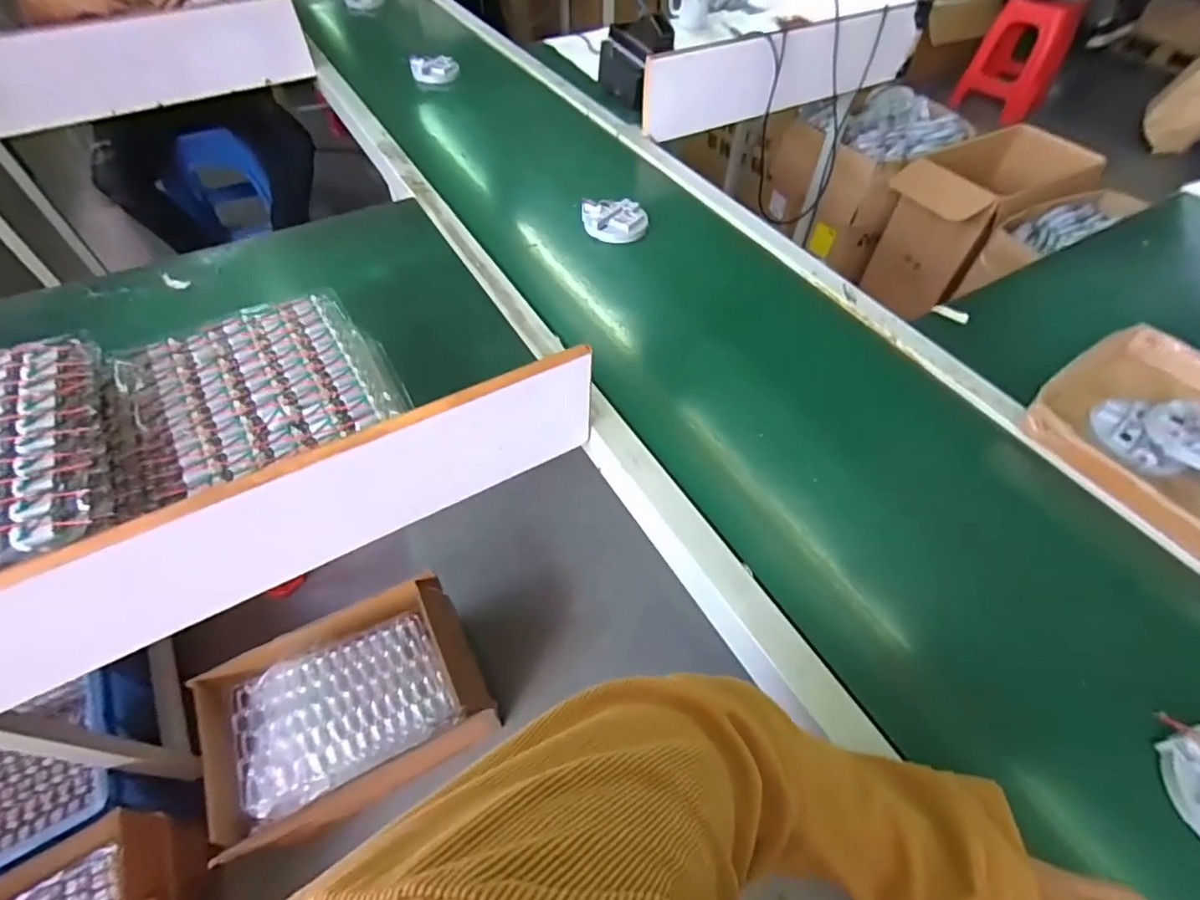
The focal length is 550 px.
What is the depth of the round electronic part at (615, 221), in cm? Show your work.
Opposite edges: (581, 220), (649, 220)
Physical size ≈ 11.3 cm
Apparent size = 649 - 581 = 68 px
Depth = focal length * physical size / apparent size = 550 * 11.3 / 68 = 91.4 cm
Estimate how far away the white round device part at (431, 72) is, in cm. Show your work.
Opposite edges: (410, 70), (460, 68)
Physical size ≈ 11.4 cm
Apparent size = sqrt((460 - 410)^2 + (70 - 68)^2) = 50 px
Depth = focal length * physical size / apparent size = 550 * 11.4 / 50 = 125.4 cm
